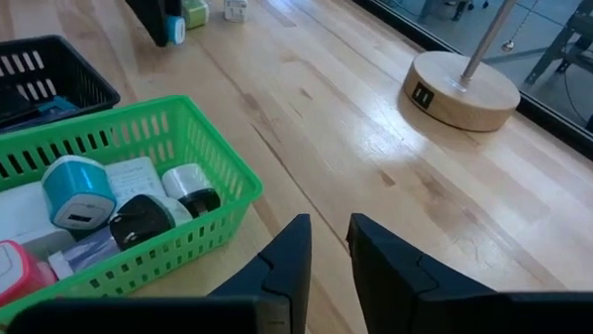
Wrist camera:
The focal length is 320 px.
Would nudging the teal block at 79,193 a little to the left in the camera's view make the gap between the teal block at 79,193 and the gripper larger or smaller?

larger

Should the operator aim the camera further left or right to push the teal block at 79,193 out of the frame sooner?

right

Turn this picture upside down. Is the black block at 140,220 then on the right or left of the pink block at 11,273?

left

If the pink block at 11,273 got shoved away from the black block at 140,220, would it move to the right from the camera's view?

no

